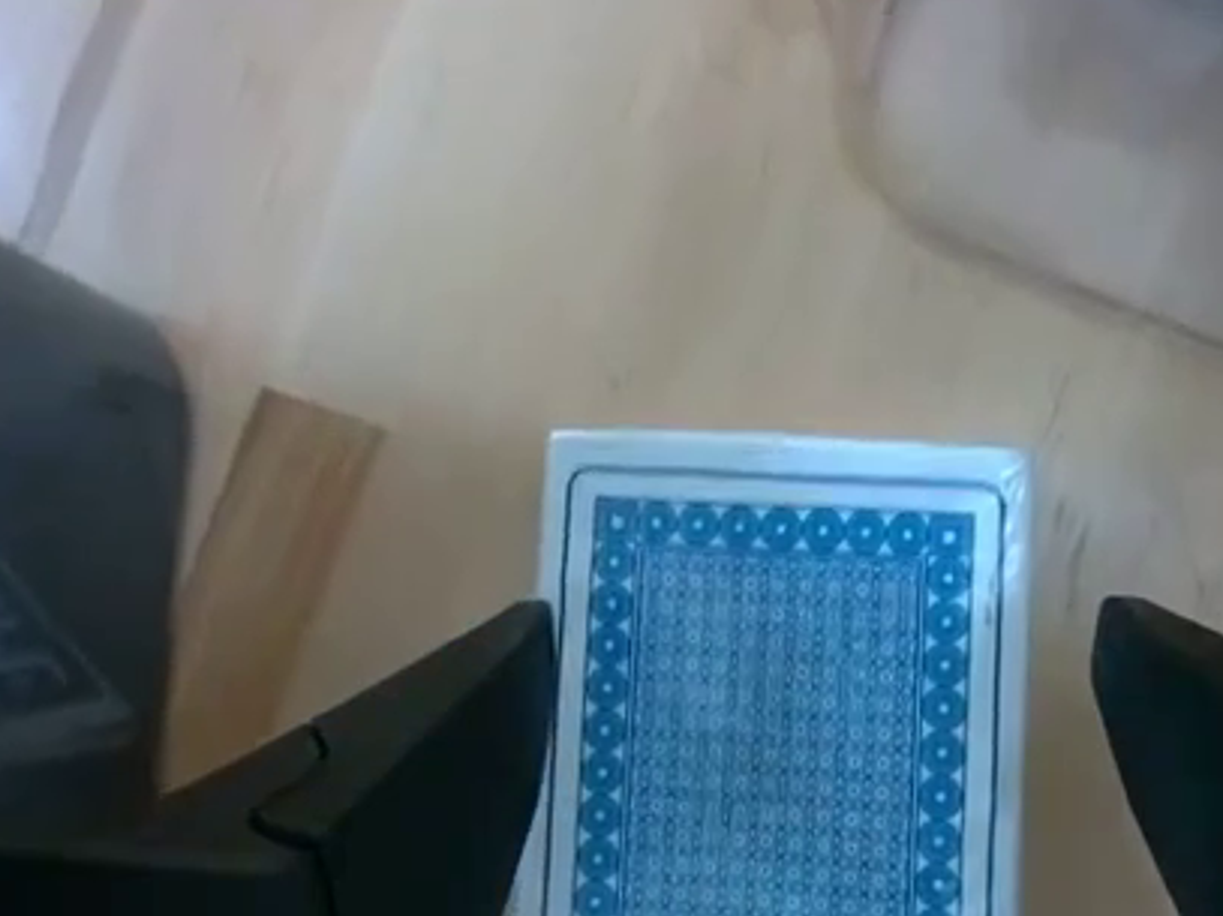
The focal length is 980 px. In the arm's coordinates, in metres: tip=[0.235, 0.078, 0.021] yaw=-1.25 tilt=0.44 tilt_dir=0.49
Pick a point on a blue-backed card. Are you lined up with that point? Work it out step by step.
Blue-backed card: at (782, 716)
Spot straight below the gripper: (834, 632)
Error right in the picture ≈ -0.007 m
Error up in the picture ≈ -0.010 m
Picture right, in the arm's axes = (cos(yaw), sin(yaw)) = (cos(-1.25), sin(-1.25)) = (0.315, -0.949)
Picture up, in the arm's axes = (-sin(yaw), cos(yaw)) = (0.949, 0.315)
Move = error right · picture right + error up · picture up = -0.007 · (0.315, -0.949) + (-0.010) · (0.949, 0.315) = (-0.012, 0.003) m
New position = tip + move = (0.235, 0.078) + (-0.012, 0.003) = (0.223, 0.081) m
Length of the move = √((-0.012)² + 0.003²) = 0.012 m
Lined up (within 0.02 m)? 0.012 < 0.02, so yes
